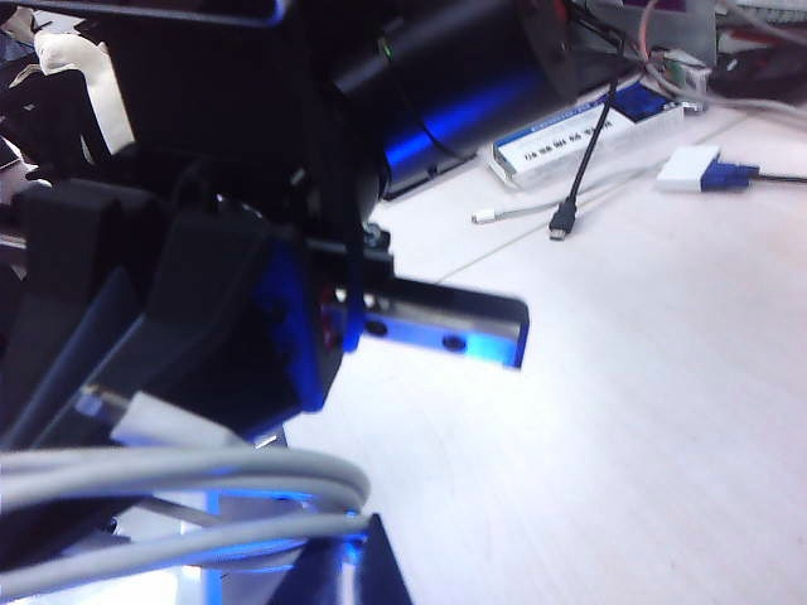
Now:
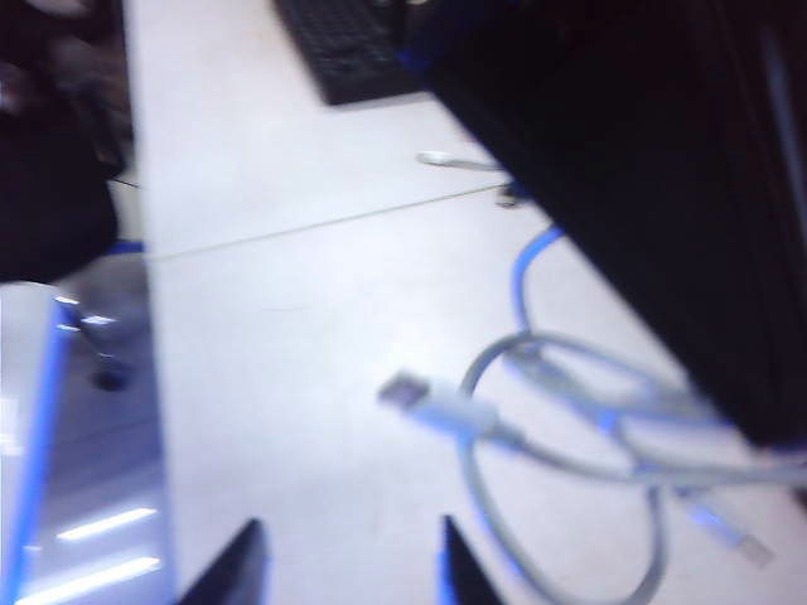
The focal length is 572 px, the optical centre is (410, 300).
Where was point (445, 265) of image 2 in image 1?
hidden
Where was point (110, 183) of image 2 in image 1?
hidden
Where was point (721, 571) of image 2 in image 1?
out of view
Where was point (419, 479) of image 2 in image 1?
[518, 503]
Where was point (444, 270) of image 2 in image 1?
hidden
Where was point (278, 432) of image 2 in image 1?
[390, 488]
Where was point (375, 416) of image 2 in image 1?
[470, 455]
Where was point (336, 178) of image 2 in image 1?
[404, 258]
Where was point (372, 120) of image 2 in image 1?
[428, 200]
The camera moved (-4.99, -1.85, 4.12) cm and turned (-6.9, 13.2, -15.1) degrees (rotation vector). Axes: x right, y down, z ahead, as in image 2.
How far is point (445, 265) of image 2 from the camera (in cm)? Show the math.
Match in image 1: hidden, so can't triangulate
Depth by eye ≈ 45.3 cm
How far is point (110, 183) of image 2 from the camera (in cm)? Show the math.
Match in image 1: hidden, so can't triangulate
Depth by eye ≈ 116.9 cm
